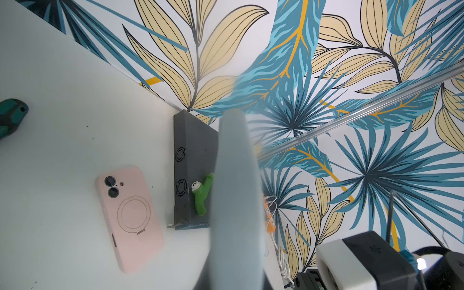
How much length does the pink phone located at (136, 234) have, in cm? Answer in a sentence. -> The overall length of the pink phone located at (136, 234) works out to 14.9 centimeters.
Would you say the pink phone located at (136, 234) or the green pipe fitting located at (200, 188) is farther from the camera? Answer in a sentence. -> Comparing the green pipe fitting located at (200, 188) and the pink phone located at (136, 234), the more distant object is the green pipe fitting.
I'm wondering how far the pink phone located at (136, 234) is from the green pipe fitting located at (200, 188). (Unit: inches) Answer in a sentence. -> Measured in 3D, the distance from the green pipe fitting located at (200, 188) to the pink phone located at (136, 234) is 5.3 inches.
